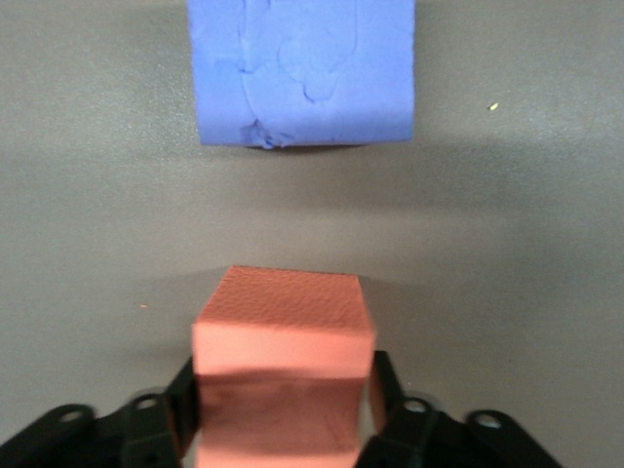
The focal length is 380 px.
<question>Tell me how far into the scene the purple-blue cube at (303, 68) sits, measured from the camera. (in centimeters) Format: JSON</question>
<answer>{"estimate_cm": 10.4}</answer>
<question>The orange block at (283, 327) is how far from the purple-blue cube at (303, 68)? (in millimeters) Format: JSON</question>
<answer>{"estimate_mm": 79}</answer>
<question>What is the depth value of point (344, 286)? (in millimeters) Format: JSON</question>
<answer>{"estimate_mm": 166}</answer>
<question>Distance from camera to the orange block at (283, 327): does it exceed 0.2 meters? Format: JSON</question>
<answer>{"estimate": false}</answer>
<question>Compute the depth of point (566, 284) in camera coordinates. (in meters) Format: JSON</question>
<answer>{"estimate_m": 0.181}</answer>
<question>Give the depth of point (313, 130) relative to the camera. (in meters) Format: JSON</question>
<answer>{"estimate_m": 0.108}</answer>
